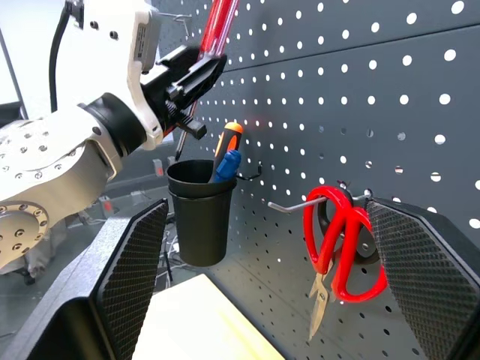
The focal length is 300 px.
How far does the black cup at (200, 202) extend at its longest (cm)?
About 13.4 centimetres.
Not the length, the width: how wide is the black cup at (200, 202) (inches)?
About 2.5 inches.
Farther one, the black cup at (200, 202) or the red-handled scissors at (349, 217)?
The black cup.
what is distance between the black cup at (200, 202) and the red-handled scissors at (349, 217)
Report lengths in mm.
About 159 millimetres.
